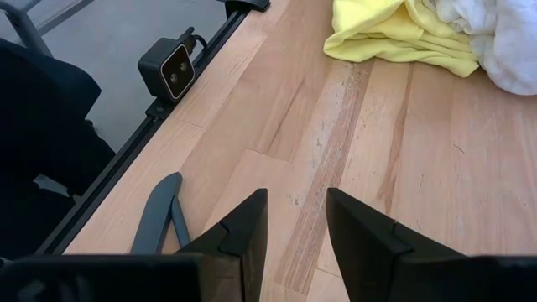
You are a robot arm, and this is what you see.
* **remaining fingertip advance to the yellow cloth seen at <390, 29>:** 249 millimeters
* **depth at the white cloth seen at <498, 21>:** 275 millimeters
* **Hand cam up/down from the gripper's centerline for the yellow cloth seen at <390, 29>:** Up
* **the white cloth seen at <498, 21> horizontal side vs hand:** Right
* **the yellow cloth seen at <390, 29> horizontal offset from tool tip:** Right: 130 millimeters
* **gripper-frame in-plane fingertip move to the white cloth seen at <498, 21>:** Right: 224 millimeters and up: 85 millimeters
